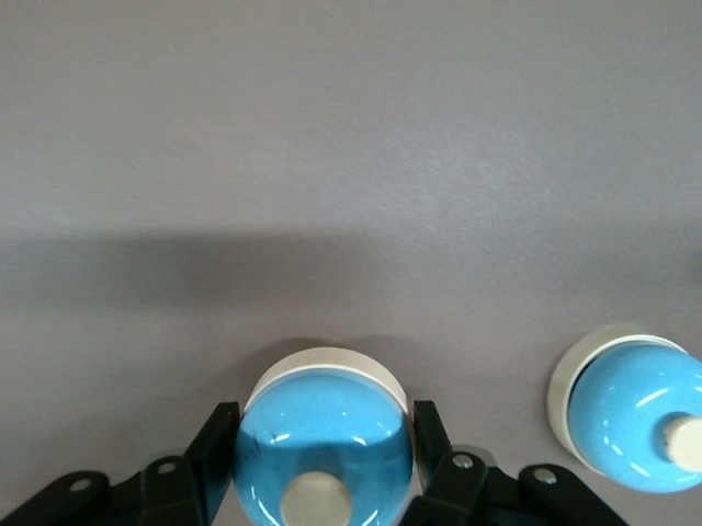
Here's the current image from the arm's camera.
Depth reading at the spot at pixel column 297, row 205?
Answer: roughly 6.9 inches
Depth reading at the spot at pixel column 93, row 486?
Answer: roughly 4.0 inches
Depth reading at the spot at pixel column 218, row 443?
Answer: roughly 5.1 inches
Depth reading at the spot at pixel column 20, row 493?
Answer: roughly 6.9 inches
Depth reading at the spot at pixel column 267, row 183?
Answer: roughly 6.8 inches
